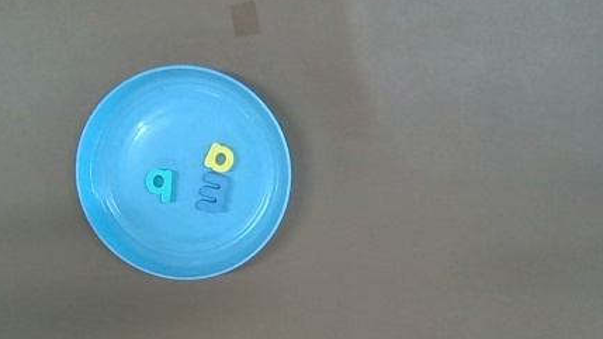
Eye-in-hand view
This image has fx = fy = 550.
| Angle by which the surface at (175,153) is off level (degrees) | 0 degrees |
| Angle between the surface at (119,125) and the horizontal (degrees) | 23 degrees |
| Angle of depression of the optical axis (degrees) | 83 degrees |
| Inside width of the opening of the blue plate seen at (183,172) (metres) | 0.19 m |
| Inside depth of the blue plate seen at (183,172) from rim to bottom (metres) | 0.02 m |
